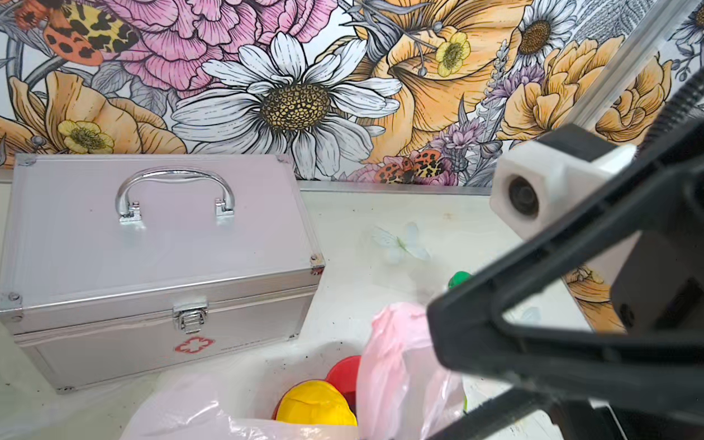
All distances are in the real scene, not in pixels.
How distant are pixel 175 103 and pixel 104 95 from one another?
0.079m

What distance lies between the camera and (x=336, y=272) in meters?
0.571

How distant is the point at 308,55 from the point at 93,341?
407 mm

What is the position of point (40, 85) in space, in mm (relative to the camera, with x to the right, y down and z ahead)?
(-365, -146, 485)

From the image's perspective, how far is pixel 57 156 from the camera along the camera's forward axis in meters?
0.372

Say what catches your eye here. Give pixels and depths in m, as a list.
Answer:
- silver metal case [155, 252]: 0.346 m

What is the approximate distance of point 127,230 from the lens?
0.351 meters

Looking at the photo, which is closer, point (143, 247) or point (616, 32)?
point (143, 247)

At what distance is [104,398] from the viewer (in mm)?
395

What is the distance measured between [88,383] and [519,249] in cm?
45.8

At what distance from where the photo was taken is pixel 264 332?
433 mm

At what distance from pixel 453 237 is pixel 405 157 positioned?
6.72 inches

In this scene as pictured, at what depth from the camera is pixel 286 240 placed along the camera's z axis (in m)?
0.390

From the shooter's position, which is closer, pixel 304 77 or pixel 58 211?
pixel 58 211

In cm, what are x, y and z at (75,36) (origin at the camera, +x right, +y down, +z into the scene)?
(-30.5, -18.9, 45.8)

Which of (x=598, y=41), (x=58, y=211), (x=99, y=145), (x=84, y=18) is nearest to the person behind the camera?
(x=58, y=211)

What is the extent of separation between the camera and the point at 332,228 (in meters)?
0.628

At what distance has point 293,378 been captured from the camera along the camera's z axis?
45.3 cm
